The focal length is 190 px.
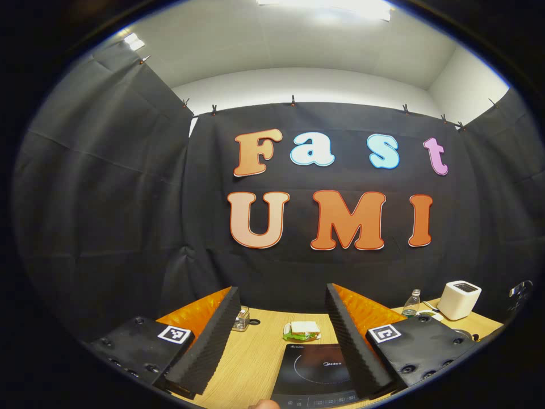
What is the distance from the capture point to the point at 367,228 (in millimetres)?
778

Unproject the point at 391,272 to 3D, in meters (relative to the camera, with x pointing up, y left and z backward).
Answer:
(-0.390, -0.602, -0.716)

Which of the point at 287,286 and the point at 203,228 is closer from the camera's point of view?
the point at 287,286

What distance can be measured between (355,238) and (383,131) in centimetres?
74.5

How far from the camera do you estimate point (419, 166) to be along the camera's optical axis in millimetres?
769

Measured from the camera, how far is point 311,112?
1005mm

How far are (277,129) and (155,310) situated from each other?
1292 millimetres

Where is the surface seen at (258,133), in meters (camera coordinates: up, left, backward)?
(0.497, 0.088, -1.036)

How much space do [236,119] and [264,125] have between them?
0.232 meters

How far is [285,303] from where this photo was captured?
79.2 cm

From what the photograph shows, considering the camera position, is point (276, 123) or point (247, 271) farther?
point (276, 123)

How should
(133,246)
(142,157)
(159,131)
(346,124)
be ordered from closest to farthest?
(133,246) < (142,157) < (159,131) < (346,124)

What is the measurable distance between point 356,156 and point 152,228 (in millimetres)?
1096

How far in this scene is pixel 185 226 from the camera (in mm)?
927

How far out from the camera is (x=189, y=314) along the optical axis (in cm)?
8.9

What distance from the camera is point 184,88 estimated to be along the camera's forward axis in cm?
207.3

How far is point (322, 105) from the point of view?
1.004 meters

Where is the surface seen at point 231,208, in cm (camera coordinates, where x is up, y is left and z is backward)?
(-2.6, 22.2, -96.1)

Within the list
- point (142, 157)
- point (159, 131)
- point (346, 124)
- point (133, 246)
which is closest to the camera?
point (133, 246)

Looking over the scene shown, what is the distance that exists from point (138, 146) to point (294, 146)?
0.806 metres

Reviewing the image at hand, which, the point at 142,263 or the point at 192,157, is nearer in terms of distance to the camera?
the point at 142,263

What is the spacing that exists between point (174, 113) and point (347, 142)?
3.395 ft

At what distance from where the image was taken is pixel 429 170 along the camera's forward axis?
747 mm
